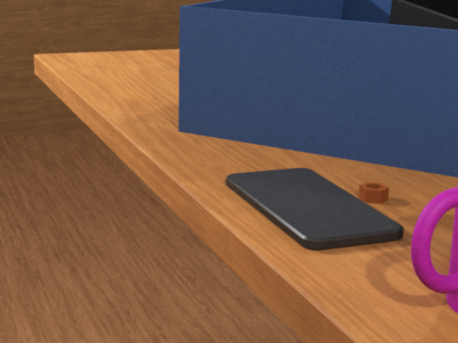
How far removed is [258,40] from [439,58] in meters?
0.16

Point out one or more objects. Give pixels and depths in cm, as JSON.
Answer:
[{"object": "phone", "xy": [313, 209], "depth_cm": 63.3}]

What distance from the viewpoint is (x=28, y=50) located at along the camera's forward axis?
383.2cm

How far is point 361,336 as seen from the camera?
0.46 metres

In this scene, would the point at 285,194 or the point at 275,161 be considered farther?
the point at 275,161

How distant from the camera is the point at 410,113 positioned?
752 mm

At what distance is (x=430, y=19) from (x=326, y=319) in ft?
1.53

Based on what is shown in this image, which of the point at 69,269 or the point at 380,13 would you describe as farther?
the point at 69,269

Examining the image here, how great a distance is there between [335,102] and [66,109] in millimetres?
3312

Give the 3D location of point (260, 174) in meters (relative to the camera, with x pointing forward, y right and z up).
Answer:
(0.712, 0.025, -0.002)

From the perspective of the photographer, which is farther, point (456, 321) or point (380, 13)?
point (380, 13)

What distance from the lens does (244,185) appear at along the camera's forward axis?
68.2 centimetres

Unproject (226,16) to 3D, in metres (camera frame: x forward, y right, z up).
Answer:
(0.816, -0.002, 0.141)

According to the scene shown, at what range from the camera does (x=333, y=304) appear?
1.643ft

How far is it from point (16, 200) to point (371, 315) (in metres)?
2.70

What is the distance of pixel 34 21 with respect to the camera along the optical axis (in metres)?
3.81

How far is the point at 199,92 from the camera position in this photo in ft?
2.79

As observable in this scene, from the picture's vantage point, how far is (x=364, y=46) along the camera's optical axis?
0.76 meters
